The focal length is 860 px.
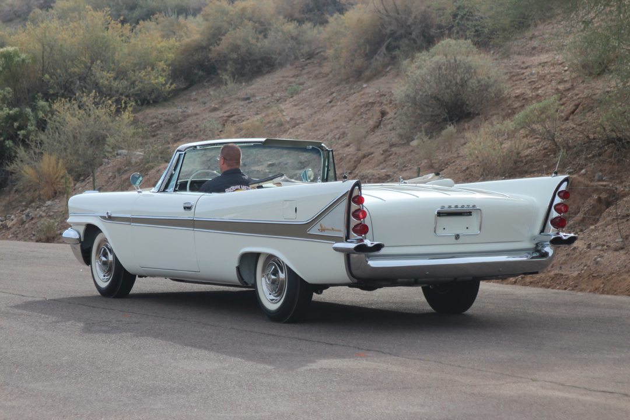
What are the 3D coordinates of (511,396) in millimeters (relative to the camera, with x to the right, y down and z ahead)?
(1113, 1060, 4891)

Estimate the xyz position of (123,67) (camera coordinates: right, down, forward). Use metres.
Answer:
(-7.15, -5.30, 32.22)

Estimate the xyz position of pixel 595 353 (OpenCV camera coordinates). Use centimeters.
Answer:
(201, 103, 618)

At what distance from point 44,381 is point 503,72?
16670 mm

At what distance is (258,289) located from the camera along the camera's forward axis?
7.47 metres

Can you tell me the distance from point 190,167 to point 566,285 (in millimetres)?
4913

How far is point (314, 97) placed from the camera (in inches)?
1066

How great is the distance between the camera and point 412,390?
5.05 m

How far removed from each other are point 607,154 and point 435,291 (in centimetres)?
692

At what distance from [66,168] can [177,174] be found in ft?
64.7

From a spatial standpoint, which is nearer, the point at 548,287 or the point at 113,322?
the point at 113,322

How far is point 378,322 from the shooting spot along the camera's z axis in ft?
24.9

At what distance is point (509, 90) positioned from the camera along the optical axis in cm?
1930

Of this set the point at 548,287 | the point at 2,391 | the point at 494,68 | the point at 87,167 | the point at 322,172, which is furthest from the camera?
the point at 87,167

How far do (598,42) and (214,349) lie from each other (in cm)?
904

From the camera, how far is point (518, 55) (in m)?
21.5

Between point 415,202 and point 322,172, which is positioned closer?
point 415,202

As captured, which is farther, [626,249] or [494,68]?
[494,68]

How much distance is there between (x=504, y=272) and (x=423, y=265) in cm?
82

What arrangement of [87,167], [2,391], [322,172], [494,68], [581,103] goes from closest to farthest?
1. [2,391]
2. [322,172]
3. [581,103]
4. [494,68]
5. [87,167]

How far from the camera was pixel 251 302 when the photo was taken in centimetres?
892

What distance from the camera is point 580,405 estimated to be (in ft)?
15.6

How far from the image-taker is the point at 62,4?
149ft
